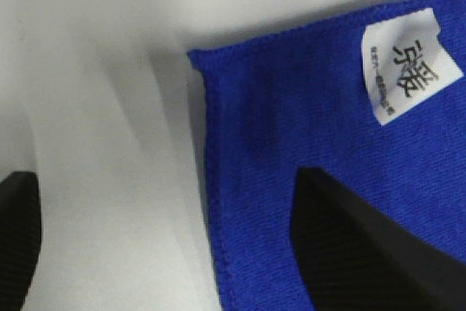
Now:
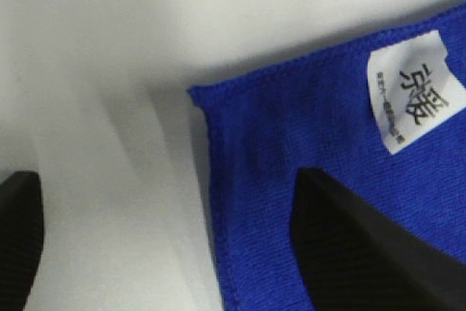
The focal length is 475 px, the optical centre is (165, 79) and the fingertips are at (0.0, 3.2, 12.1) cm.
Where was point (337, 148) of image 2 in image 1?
[329, 119]
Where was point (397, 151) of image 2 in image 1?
[387, 122]
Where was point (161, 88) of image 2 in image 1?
[161, 51]
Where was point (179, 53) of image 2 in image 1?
[179, 19]
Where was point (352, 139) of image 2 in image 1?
[344, 111]
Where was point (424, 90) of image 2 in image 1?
[415, 64]
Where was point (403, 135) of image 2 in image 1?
[394, 107]
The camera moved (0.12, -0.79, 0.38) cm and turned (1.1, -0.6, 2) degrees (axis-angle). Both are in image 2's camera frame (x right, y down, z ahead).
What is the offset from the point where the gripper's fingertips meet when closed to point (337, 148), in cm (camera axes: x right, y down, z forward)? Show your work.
In image 1: (329, 119)
Lens distortion: small
With the camera's turn undone = (329, 119) rotated by (-1.1, 0.6, -2) degrees = (336, 122)
Disparity in y = 122 - 148 = -26 px
Pixels from centre = 122 - 79 = 43 px
Depth = (focal length * move down - pixels from centre * move ahead) / disparity = (475 * (-0.79) - 43 * 0.38) / (-26) = (-375.25 - 16.34) / (-26) = -391.59 / (-26) = 15.1 cm
Right of the camera = (x - centre x) * depth / focal length = (337 - 165) * 15.1 / 475 = 5.5 cm
Down from the camera = (y - centre y) * depth / focal length = (148 - 79) * 15.1 / 475 = 2.2 cm
Offset = (right, down, depth) - fingertips = (5.5, 2.2, 15.1) - (0.0, 3.2, 12.1) = (5.5, -1.0, 3.0) cm
Between the fingers? no
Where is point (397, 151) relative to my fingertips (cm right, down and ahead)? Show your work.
In image 1: (387, 122)
Lens distortion: small
With the camera's turn undone = (387, 122) rotated by (-1.1, 0.6, -2) degrees = (395, 124)
Disparity in y = 124 - 151 = -27 px
Pixels from centre = 124 - 79 = 45 px
Depth = (focal length * move down - pixels from centre * move ahead) / disparity = (475 * (-0.79) - 45 * 0.38) / (-27) = (-375.25 - 17.1) / (-27) = -392.35 / (-27) = 14.5 cm
Right of the camera = (x - centre x) * depth / focal length = (397 - 165) * 14.5 / 475 = 7.1 cm
Down from the camera = (y - centre y) * depth / focal length = (151 - 79) * 14.5 / 475 = 2.2 cm
Offset = (right, down, depth) - fingertips = (7.1, 2.2, 14.5) - (0.0, 3.2, 12.1) = (7.1, -1.0, 2.4) cm
Between the fingers? no
